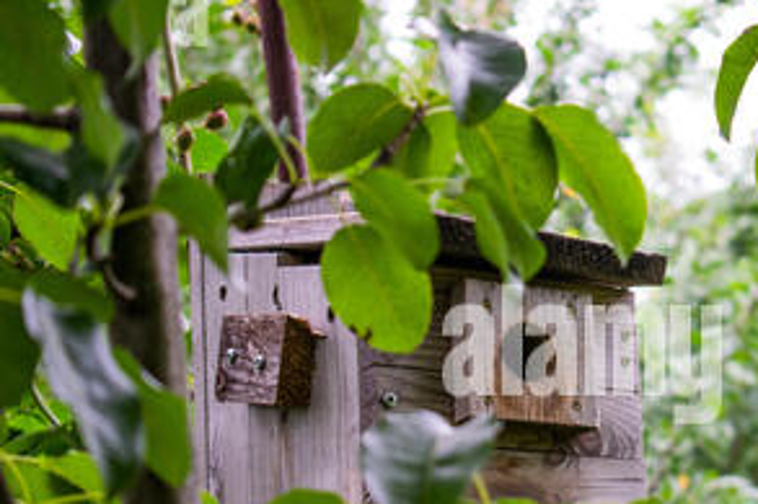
the green leaf at column 89, row 386 depth	862mm
spatial distance the tree trunk at column 164, row 357 to the green leaf at column 89, row 386	106mm
the spot at column 107, row 425 vs the spot at column 534, row 205 closest	The spot at column 107, row 425
the tree trunk at column 164, row 357-the spot at column 32, row 215 closer to camera	The tree trunk at column 164, row 357
